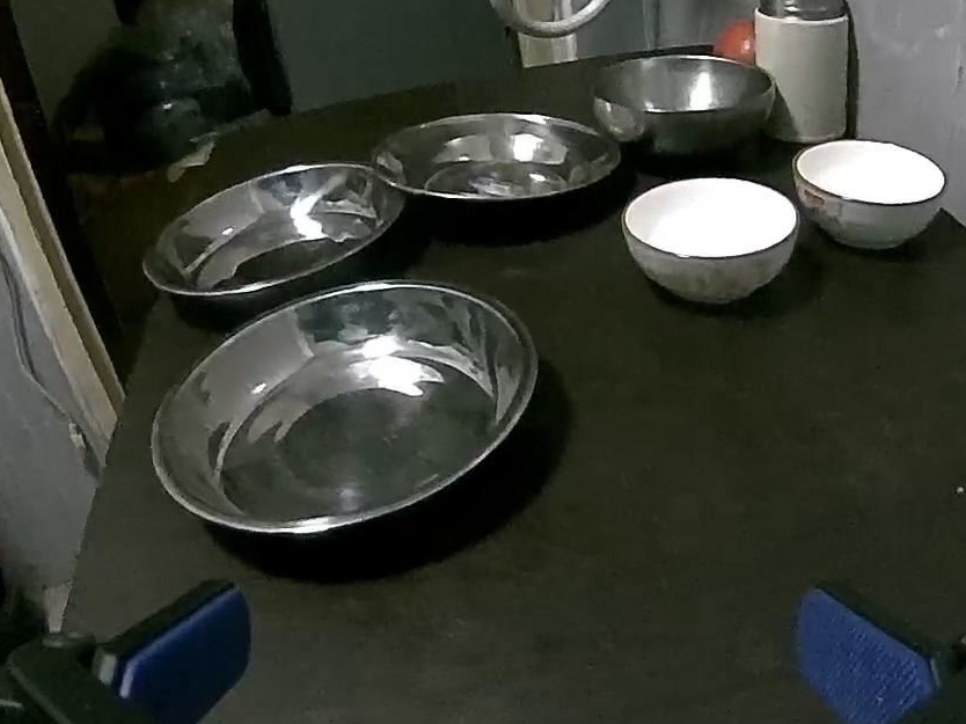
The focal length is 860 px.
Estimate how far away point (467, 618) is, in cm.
28.6
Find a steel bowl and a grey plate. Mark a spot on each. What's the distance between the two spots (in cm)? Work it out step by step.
Steel bowl: at (271, 239), depth ≈ 53.4 cm
Grey plate: at (349, 406), depth ≈ 38.0 cm
Offset across the image ≈ 13.3 cm
Depth offset = 53.4 − 38.0 = 15.4 cm
Distance = √(offset across the image² + depth offset²) = √(13.3² + 15.4²) = 20.3 cm
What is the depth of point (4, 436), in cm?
115.1
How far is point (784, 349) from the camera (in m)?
0.386
